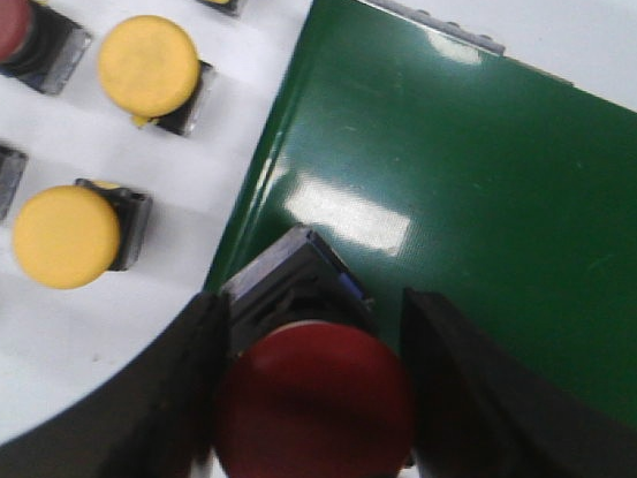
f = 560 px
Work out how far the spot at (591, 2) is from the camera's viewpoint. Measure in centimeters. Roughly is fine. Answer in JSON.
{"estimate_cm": 30}
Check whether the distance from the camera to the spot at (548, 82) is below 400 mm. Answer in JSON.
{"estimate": true}
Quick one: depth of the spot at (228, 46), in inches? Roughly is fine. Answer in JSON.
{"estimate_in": 11}
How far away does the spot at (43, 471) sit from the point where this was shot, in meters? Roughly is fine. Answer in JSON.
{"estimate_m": 0.06}
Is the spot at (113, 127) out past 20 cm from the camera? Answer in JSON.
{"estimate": true}
